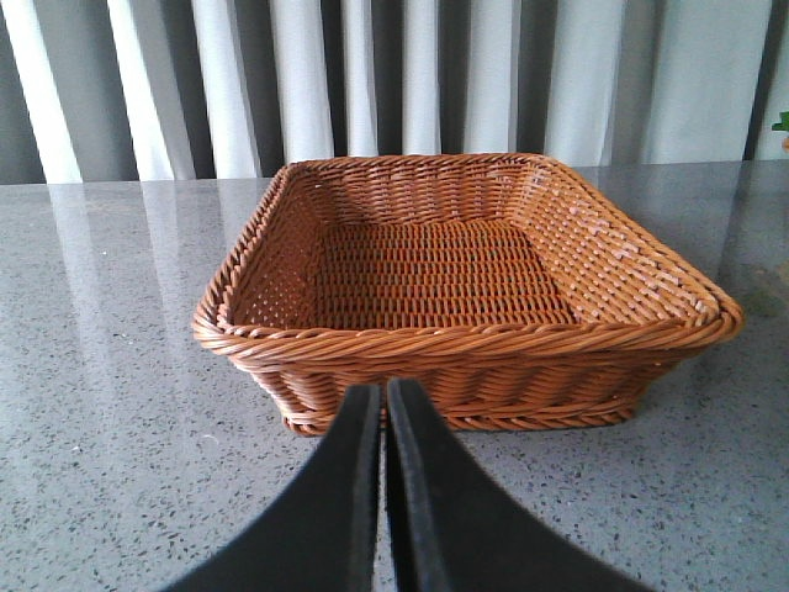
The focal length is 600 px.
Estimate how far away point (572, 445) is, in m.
0.291
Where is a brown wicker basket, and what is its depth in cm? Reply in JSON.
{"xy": [481, 276], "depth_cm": 44.5}
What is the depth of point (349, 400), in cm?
10.0
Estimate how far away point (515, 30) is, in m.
0.697
